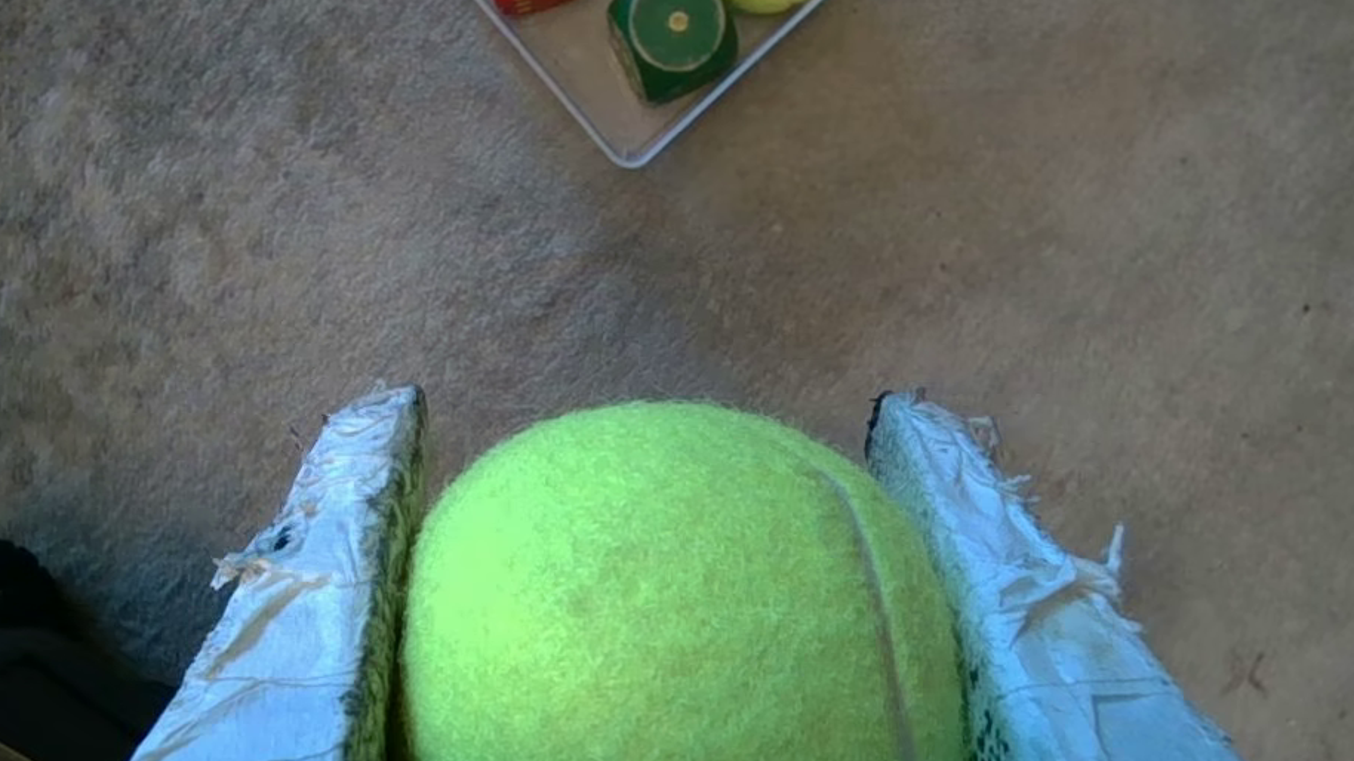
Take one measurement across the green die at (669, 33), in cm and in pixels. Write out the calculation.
Physical size ≈ 5.6 cm
Endpoints: (619, 58), (726, 5)
Size in pixels = √((726 − 619)² + (58 − 5)²) = 119 px
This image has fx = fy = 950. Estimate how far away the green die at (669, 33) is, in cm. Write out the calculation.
Depth = focal length × physical size / size in pixels = 950 × 5.6 / 119 = 44.7 cm
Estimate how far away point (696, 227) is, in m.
0.513
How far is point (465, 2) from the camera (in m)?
0.493
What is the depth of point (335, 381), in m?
0.532
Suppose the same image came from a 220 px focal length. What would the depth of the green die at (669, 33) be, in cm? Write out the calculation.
Depth = focal length × physical size / size in pixels = 220 × 5.6 / 119 = 10.4 cm
